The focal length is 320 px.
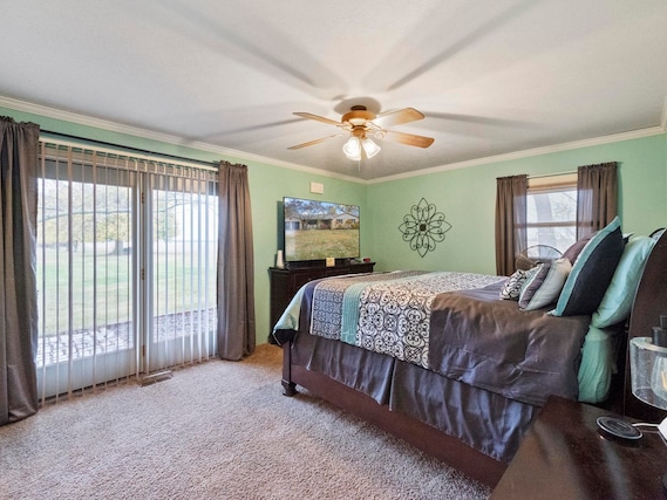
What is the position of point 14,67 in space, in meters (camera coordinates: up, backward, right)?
(1.15, -2.07, -2.00)

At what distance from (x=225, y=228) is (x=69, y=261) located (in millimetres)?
1374

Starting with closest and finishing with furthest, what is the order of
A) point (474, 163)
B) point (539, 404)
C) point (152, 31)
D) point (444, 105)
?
point (539, 404), point (152, 31), point (444, 105), point (474, 163)

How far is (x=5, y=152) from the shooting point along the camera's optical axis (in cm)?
245

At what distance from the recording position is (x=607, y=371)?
1301mm

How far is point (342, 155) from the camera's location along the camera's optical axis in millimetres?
3992

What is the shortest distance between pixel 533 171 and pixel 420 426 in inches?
129

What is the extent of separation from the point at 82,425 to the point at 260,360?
5.28ft

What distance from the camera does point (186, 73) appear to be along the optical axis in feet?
6.95

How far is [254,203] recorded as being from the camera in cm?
409

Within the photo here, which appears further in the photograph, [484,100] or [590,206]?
[590,206]

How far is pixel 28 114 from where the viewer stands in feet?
8.59

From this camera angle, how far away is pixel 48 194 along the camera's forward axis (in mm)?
2669

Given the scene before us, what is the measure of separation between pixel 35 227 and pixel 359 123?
2.64 meters

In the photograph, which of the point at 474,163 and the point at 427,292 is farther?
the point at 474,163

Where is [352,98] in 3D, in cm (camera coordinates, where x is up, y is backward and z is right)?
(116, -244, 15)

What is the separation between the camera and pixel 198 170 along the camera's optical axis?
3.52 m

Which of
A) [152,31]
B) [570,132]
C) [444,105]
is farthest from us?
[570,132]

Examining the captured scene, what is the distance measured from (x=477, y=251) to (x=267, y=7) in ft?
12.1

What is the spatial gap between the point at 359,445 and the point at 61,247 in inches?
111

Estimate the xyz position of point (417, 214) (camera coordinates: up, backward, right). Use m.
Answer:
(0.54, -4.84, 1.30)

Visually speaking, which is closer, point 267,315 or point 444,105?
point 444,105

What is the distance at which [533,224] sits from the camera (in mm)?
3736
